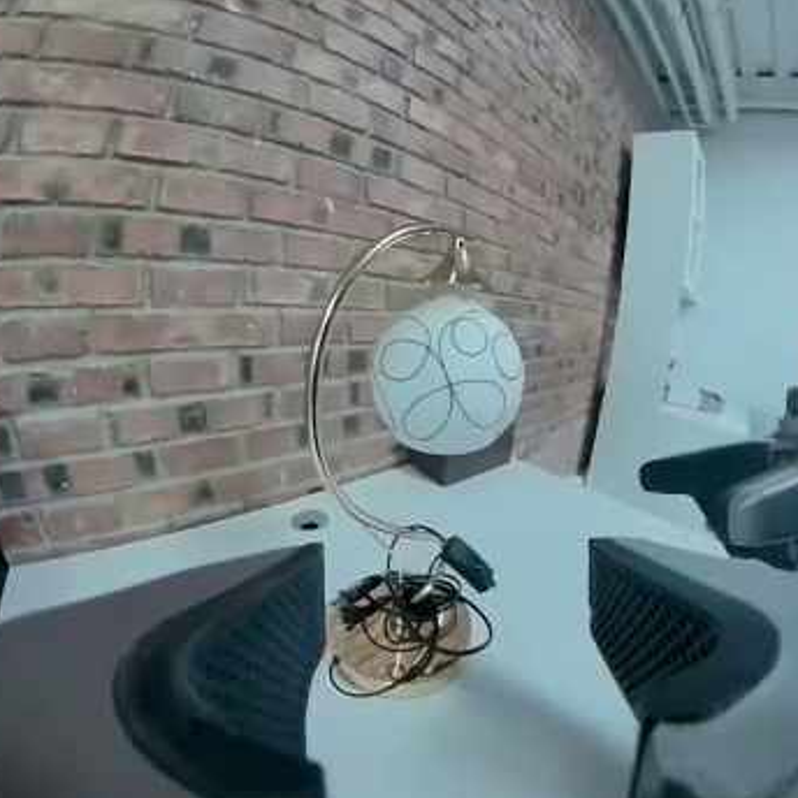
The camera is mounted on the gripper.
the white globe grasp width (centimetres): 12
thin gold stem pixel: 312,400
